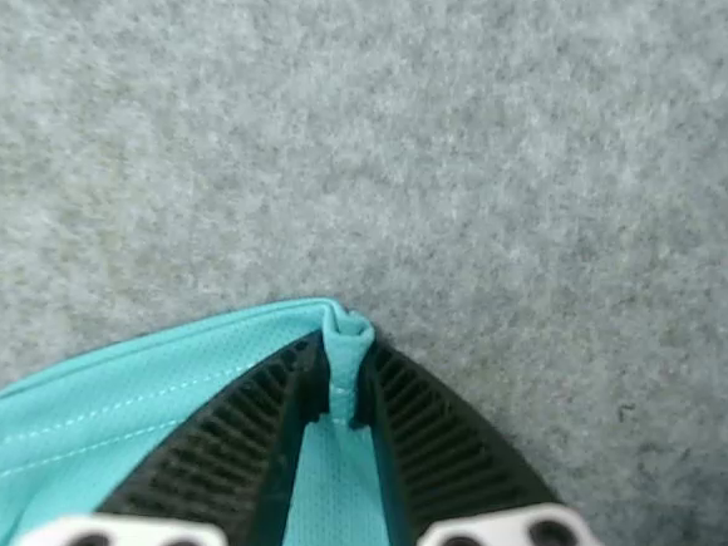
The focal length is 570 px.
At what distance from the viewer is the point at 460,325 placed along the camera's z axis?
0.12 m

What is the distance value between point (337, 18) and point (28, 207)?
0.250ft

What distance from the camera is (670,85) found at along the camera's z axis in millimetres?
116

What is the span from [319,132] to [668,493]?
106mm

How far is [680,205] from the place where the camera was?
0.384 ft

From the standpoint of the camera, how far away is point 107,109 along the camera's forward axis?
121 mm

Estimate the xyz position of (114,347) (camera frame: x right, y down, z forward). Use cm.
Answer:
(-5.2, 1.6, 12.1)

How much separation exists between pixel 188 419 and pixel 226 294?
0.101 feet

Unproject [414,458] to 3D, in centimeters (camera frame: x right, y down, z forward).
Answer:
(0.8, 3.0, 9.3)

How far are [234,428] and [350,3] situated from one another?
86 millimetres

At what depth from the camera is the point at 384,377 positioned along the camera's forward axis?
0.11 m

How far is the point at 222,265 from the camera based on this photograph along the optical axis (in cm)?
12.2

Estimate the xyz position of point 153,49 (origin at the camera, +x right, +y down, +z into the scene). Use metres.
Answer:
(-0.043, -0.046, 0.120)

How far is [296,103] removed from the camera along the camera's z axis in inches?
4.69

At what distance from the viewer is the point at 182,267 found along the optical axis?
0.401 ft

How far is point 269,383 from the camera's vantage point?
0.11m

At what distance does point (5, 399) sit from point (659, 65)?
0.497ft

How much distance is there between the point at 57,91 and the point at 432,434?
103mm
